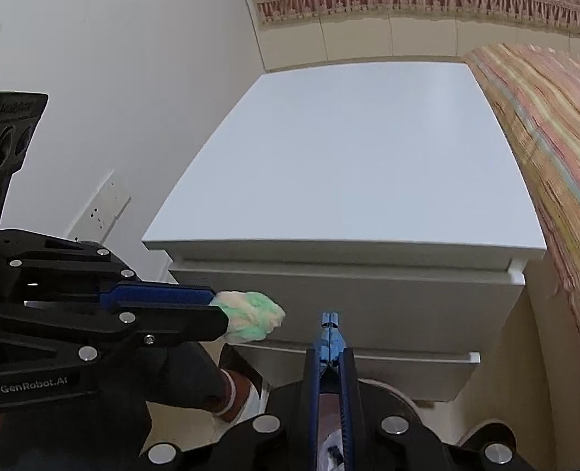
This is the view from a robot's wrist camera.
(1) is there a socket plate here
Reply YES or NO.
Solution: YES
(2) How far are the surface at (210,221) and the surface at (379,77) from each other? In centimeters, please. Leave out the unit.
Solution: 32.6
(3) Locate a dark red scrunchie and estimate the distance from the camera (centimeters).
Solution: no dark red scrunchie in this image
